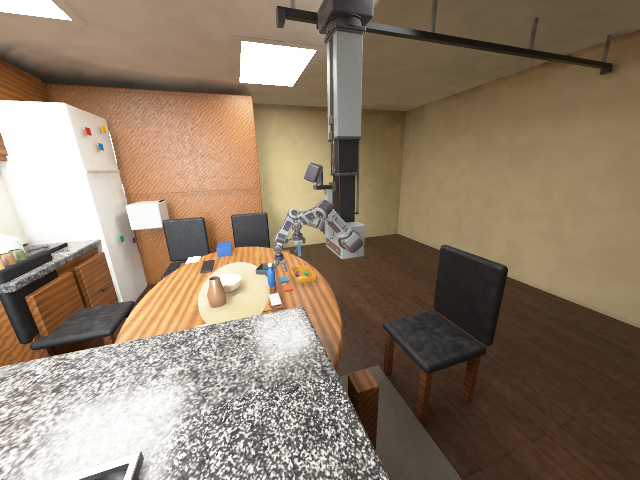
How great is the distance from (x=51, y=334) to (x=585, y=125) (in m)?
5.18

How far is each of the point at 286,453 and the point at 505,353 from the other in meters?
2.31

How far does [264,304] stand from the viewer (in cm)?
146.4

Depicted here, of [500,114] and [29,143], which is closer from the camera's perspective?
[29,143]

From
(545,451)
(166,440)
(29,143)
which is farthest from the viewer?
(29,143)

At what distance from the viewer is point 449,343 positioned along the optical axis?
157.4 centimetres

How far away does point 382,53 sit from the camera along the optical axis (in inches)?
97.81

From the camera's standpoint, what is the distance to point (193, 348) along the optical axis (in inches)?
36.71

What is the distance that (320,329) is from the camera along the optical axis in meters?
1.24

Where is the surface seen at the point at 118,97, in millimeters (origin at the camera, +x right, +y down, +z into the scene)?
(-2395, -1694, 2886)

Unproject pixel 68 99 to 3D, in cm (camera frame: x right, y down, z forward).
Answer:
(-285.4, -159.5, 275.6)

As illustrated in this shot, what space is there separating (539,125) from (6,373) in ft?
15.32

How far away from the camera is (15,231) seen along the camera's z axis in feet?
7.36

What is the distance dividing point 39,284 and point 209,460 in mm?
2200

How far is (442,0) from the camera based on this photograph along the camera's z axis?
1.71 metres

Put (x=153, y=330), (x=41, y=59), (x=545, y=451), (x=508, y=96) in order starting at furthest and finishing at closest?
(x=508, y=96), (x=41, y=59), (x=545, y=451), (x=153, y=330)

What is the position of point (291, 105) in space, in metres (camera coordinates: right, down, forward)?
(-0.517, -2.439, 4.403)

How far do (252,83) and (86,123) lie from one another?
1885 millimetres

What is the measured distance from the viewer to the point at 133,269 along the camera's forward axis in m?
3.12

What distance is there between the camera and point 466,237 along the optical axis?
4.08 m

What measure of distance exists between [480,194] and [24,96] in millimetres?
5577

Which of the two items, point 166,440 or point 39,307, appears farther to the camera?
point 39,307

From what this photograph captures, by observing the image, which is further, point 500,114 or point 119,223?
point 500,114
